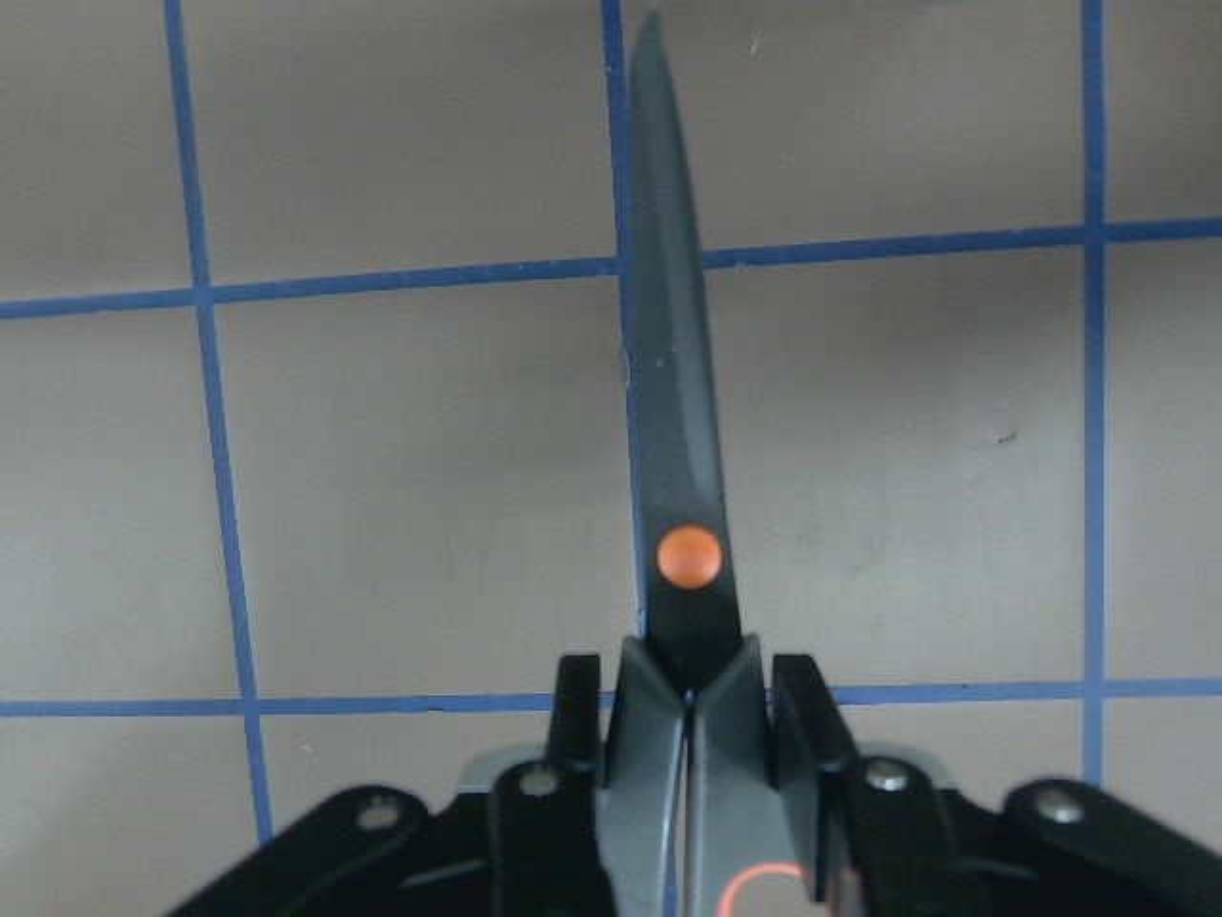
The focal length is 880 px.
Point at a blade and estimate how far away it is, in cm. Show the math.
Position in the image: (694, 635)
Endpoints: (633, 62), (699, 687)
Size in the image = √((699 − 633)² + (687 − 62)²) = 628 px
Physical size ≈ 10.2 cm
Distance from the camera = focal length × physical size ÷ size in the image = 880 × 10.2 ÷ 628 = 14.3 cm
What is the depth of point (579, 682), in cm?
14.6
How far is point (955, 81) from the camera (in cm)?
45.3
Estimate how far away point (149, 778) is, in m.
0.528
